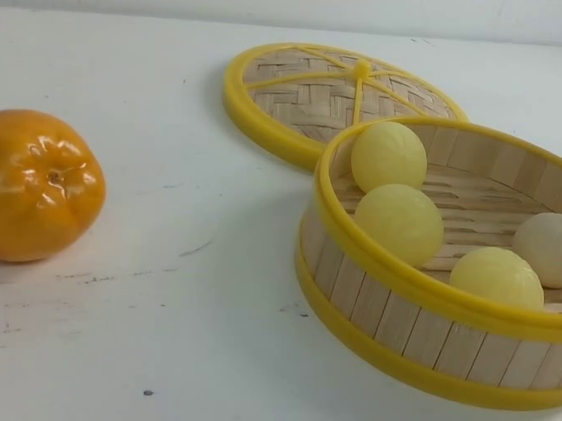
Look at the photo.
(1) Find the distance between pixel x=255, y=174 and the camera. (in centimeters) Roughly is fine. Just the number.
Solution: 55
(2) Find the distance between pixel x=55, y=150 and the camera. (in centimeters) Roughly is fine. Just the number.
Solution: 41
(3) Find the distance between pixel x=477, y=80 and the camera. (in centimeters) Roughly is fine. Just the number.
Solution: 82
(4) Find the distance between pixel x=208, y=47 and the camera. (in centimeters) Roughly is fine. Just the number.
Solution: 74
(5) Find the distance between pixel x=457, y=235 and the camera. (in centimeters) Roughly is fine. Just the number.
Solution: 48
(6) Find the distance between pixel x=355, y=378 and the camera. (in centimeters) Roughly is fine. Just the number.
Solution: 40
